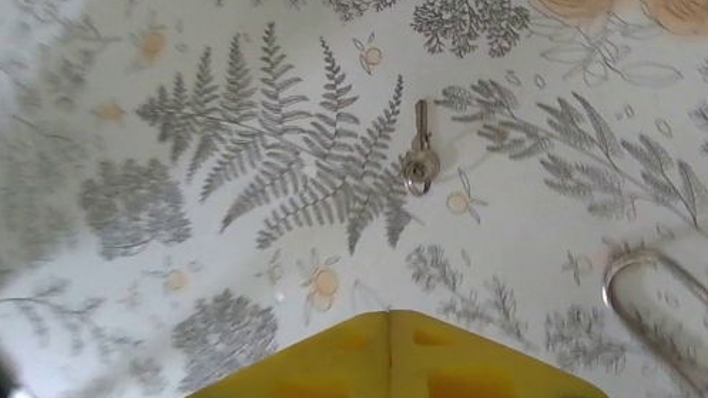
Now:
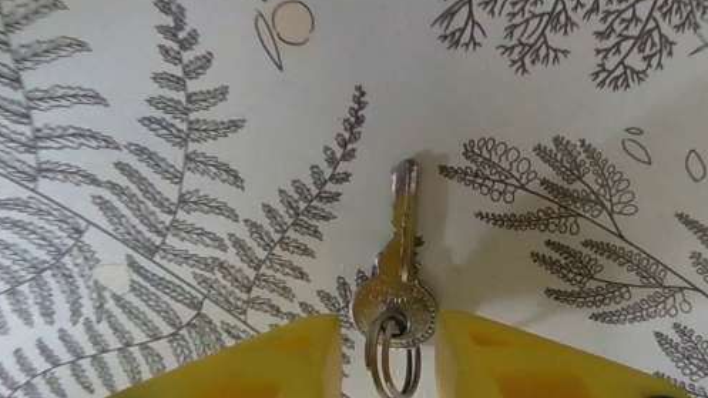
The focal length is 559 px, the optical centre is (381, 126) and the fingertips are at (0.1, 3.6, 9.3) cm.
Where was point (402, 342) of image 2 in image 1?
[423, 179]
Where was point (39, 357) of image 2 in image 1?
[281, 212]
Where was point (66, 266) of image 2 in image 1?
[292, 169]
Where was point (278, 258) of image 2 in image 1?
[374, 151]
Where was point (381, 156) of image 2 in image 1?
[410, 100]
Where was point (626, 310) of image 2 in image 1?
[524, 152]
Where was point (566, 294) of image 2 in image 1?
[495, 148]
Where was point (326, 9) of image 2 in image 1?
[385, 48]
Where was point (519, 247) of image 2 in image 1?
[472, 130]
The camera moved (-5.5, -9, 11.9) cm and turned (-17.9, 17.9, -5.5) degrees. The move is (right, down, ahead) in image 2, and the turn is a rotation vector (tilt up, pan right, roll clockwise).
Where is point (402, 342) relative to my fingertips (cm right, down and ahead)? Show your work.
Match in image 1: (423, 179)
Lens distortion: small
Without the rotation = (423, 179) rotated by (17.9, -17.9, 5.5) degrees = (247, -5)
Shift in y = -5 - 342 = -347 px
Pixels from centre = -5 - 126 = -131 px
Depth = (focal length · move down - pixels from centre · move ahead) / shift = (559 · (-9) - (-131) · 11.9) / (-347) = (-5031 - (-1558.9)) / (-347) = -3472.1 / (-347) = 10.0 cm
Right of the camera = (x - centre x) · depth / focal length = (402 - 381) · 10.0 / 559 = 0.4 cm
Down from the camera = (y - centre y) · depth / focal length = (342 - 126) · 10.0 / 559 = 3.9 cm
From the fingertips = (right, down, depth) - fingertips = (0.4, 3.9, 10.0) - (0.1, 3.6, 9.3) = (0.3, 0.3, 0.7) cm
Between the fingers? yes
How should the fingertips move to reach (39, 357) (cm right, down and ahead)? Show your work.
Match in image 1: (281, 212)
Lens distortion: small
Without the rotation = (281, 212) rotated by (17.9, -17.9, 5.5) degrees = (81, 14)
Shift in y = 14 - 357 = -343 px
Pixels from centre = 14 - 126 = -112 px
Depth = (focal length · move down - pixels from centre · move ahead) / shift = (559 · (-9) - (-112) · 11.9) / (-343) = (-5031 - (-1332.8)) / (-343) = -3698.2 / (-343) = 10.8 cm
Right of the camera = (x - centre x) · depth / focal length = (39 - 381) · 10.8 / 559 = -6.6 cm
Down from the camera = (y - centre y) · depth / focal length = (357 - 126) · 10.8 / 559 = 4.5 cm
From the fingertips = (right, down, depth) - fingertips = (-6.6, 4.5, 10.8) - (0.1, 3.6, 9.3) = (-6.7, 0.9, 1.5) cm
Between the fingers? no
